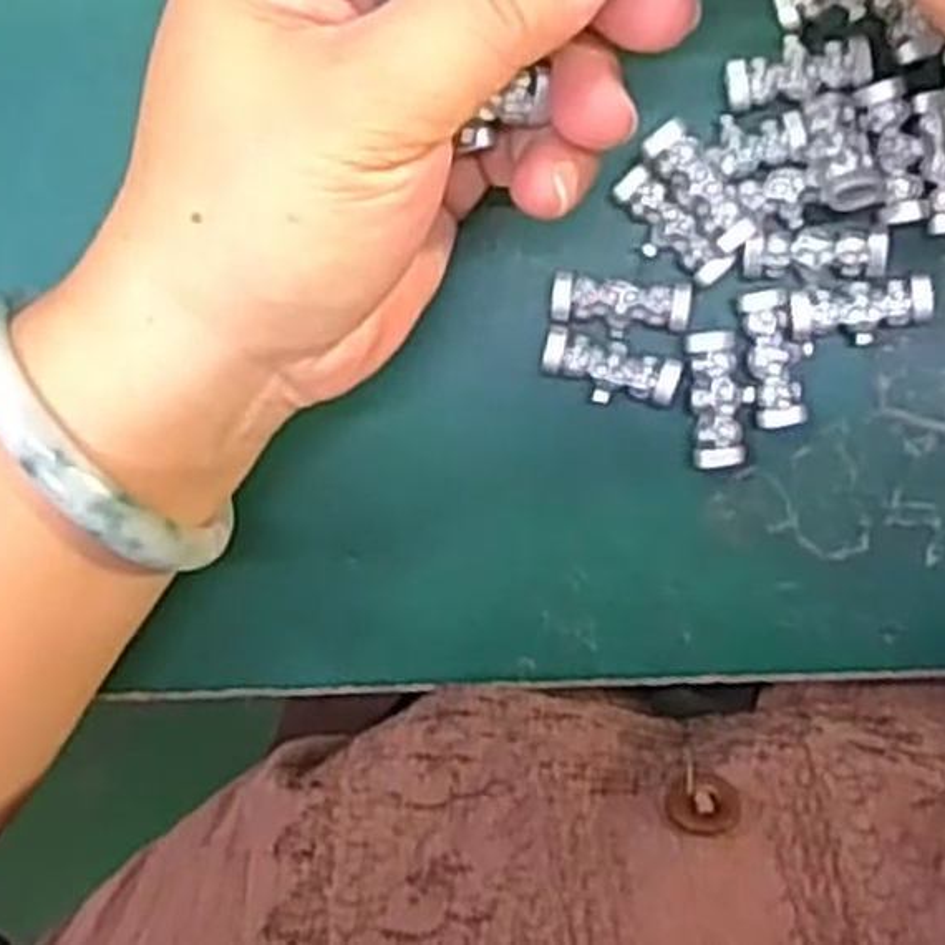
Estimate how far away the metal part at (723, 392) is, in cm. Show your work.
Endpoints: (717, 330), (724, 470)
Physical size ≈ 3.1 cm
Apparent size = √((724 − 717)² + (470 − 330)²) = 140 px
Focal length ≈ 1300 px
Depth = focal length × physical size ÷ apparent size = 1300 × 3.1 ÷ 140 = 28.8 cm
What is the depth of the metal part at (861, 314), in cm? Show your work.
Endpoints: (789, 320), (934, 306)
Physical size ≈ 3.1 cm
Apparent size = √((934 − 789)² + (320 − 306)²) = 146 px
Depth = focal length × physical size ÷ apparent size = 1300 × 3.1 ÷ 146 = 27.6 cm
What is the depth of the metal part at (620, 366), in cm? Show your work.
Endpoints: (541, 352), (677, 391)
Physical size ≈ 3.1 cm
Apparent size = √((677 − 541)² + (391 − 352)²) = 141 px
Depth = focal length × physical size ÷ apparent size = 1300 × 3.1 ÷ 141 = 28.6 cm
